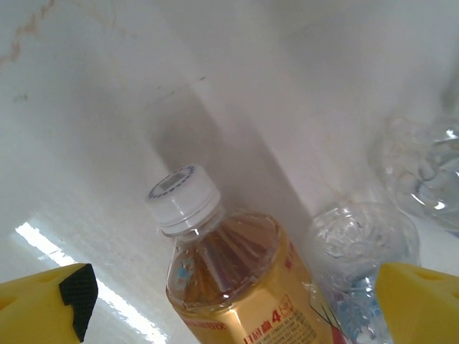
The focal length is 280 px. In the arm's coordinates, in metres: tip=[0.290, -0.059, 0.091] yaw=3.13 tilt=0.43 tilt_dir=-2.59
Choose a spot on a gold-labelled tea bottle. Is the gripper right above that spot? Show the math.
Gold-labelled tea bottle: pixel (237, 287)
Spot straight below the gripper: (207, 236)
Error right in the image ≈ 0.007 m
Error up in the image ≈ -0.017 m
Image right, in the arm's axes = (cos(yaw), sin(yaw)) = (cos(3.13), sin(3.13)) = (-1.000, 0.012)
Image up, in the arm's axes = (-sin(yaw), cos(yaw)) = (-0.012, -1.000)
Move = error right × image right + error up × image up = 0.007 × (-1.000, 0.012) + (-0.017) × (-0.012, -1.000) = (-0.007, 0.017) m
New position = tip + move = (0.290, -0.059) + (-0.007, 0.017) = (0.283, -0.042) m
Distance to move = √((-0.007)² + 0.017²) = 0.018 m
Lined up (within 0.02 m)? 0.018 < 0.02, so yes
